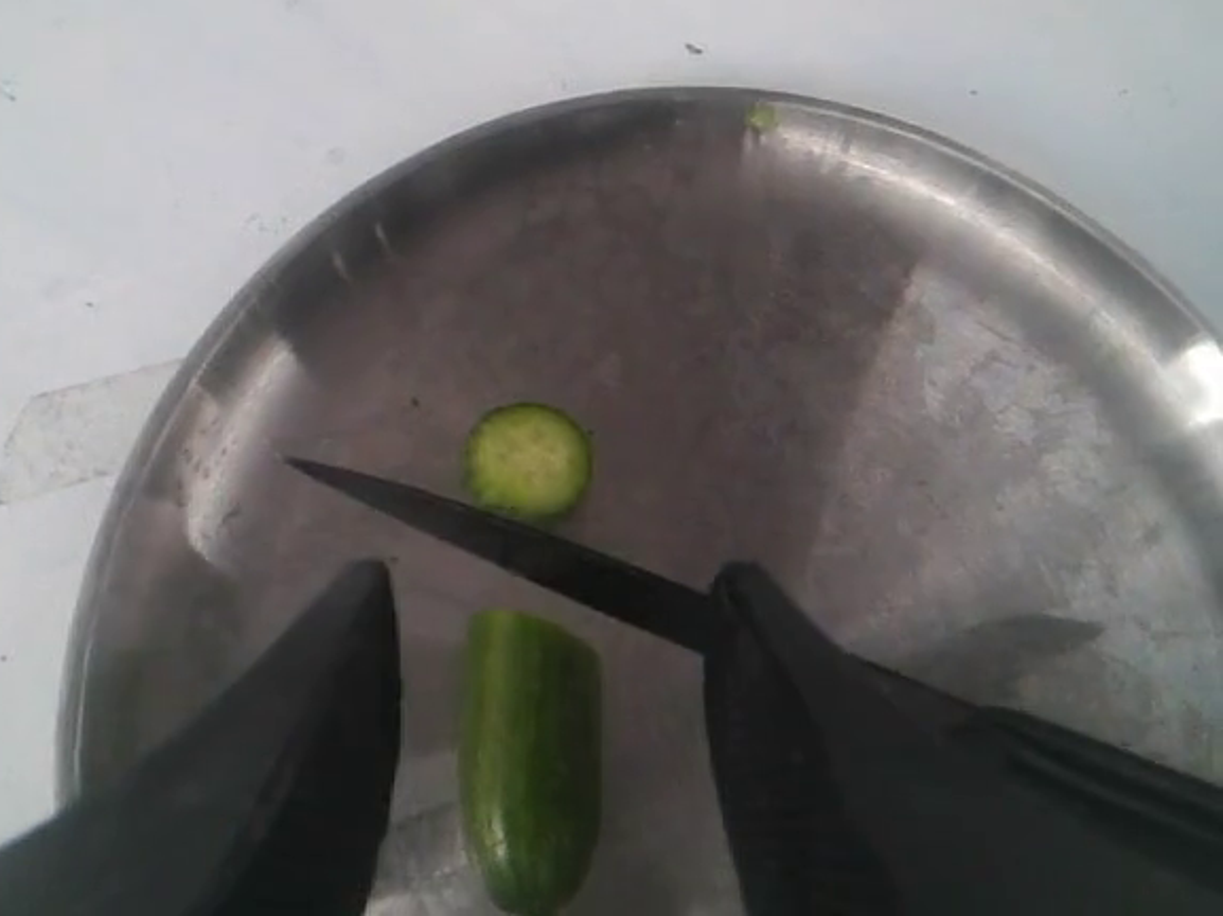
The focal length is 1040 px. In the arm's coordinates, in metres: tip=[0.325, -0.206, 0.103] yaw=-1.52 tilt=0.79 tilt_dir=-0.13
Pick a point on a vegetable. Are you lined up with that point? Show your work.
Vegetable: pixel (530, 747)
Where the gripper would land if lowered vertically: (489, 696)
Gap right in the image ≈ 0.007 m
Gap up in the image ≈ -0.008 m
Image right, in the arm's axes = (cos(yaw), sin(yaw)) = (cos(-1.52), sin(-1.52)) = (0.051, -0.999)
Image up, in the arm's axes = (-sin(yaw), cos(yaw)) = (0.999, 0.051)
Move = gap right × image right + gap up × image up = 0.007 × (0.051, -0.999) + (-0.008) × (0.999, 0.051) = (-0.008, -0.007) m
Target = tip + move = (0.325, -0.206) + (-0.008, -0.007) = (0.317, -0.213) m
Distance to move = √((-0.008)² + (-0.007)²) = 0.011 m
Lined up (within 0.02 m)? 0.011 < 0.02, so yes
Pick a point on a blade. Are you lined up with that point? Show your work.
Blade: pixel (503, 541)
Where the gripper would land if lowered vertically: (489, 696)
Gap right in the image ≈ 0.005 m
Gap up in the image ≈ 0.031 m
Image right, in the arm's axes = (cos(yaw), sin(yaw)) = (cos(-1.52), sin(-1.52)) = (0.051, -0.999)
Image up, in the arm's axes = (-sin(yaw), cos(yaw)) = (0.999, 0.051)
Move = gap right × image right + gap up × image up = 0.005 × (0.051, -0.999) + 0.031 × (0.999, 0.051) = (0.031, -0.003) m
Target = tip + move = (0.325, -0.206) + (0.031, -0.003) = (0.356, -0.209) m
Distance to move = √(0.031² + (-0.003)²) = 0.031 m
Lined up (within 0.02 m)? 0.031 ≥ 0.02, so no
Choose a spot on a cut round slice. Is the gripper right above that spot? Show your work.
Cut round slice: pixel (530, 456)
Where the gripper would land if lowered vertically: (489, 696)
Gap right in the image ≈ 0.007 m
Gap up in the image ≈ 0.044 m
Image right, in the arm's axes = (cos(yaw), sin(yaw)) = (cos(-1.52), sin(-1.52)) = (0.051, -0.999)
Image up, in the arm's axes = (-sin(yaw), cos(yaw)) = (0.999, 0.051)
Move = gap right × image right + gap up × image up = 0.007 × (0.051, -0.999) + 0.044 × (0.999, 0.051) = (0.044, -0.005) m
Target = tip + move = (0.325, -0.206) + (0.044, -0.005) = (0.369, -0.211) m
Distance to move = √(0.044² + (-0.005)²) = 0.044 m
Lined up (within 0.02 m)? 0.044 ≥ 0.02, so no
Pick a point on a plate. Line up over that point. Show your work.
Plate: pixel (1012, 389)
Where the gripper would land if lowered vertically: (489, 696)
Gap right in the image ≈ 0.121 m
Gap up in the image ≈ 0.071 m
Image right, in the arm's axes = (cos(yaw), sin(yaw)) = (cos(-1.52), sin(-1.52)) = (0.051, -0.999)
Image up, in the arm's axes = (-sin(yaw), cos(yaw)) = (0.999, 0.051)
Move = gap right × image right + gap up × image up = 0.121 × (0.051, -0.999) + 0.071 × (0.999, 0.051) = (0.077, -0.117) m
Target = tip + move = (0.325, -0.206) + (0.077, -0.117) = (0.402, -0.323) m
Distance to move = √(0.077² + (-0.117)²) = 0.140 m
Lined up already (within 0.02 m)? 0.140 ≥ 0.02, so no
